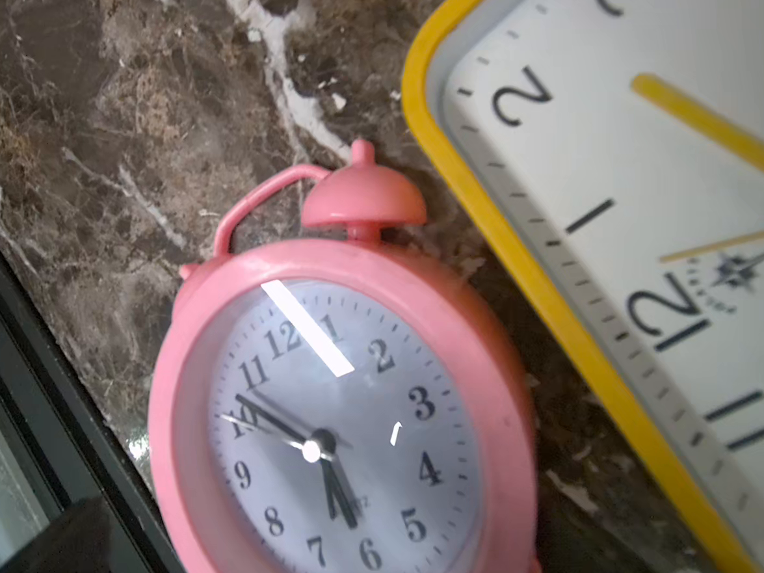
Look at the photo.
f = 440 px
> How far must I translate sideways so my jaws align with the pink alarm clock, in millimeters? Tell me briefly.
5 millimetres right, approximately.
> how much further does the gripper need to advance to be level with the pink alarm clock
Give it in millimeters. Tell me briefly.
21 millimetres from the fingertips.
